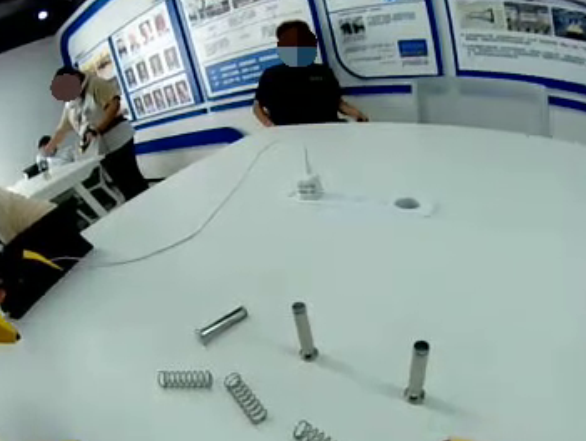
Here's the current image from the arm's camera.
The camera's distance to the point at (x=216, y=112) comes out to 9.6 feet.
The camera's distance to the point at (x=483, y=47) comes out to 5.3 feet.
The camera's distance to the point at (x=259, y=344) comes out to 1.0 feet.
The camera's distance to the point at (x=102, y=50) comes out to 10.8 feet.
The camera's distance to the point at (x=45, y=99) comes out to 12.0 feet.
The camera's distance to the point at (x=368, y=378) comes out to 0.9 feet.
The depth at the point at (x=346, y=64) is 7.0 feet.
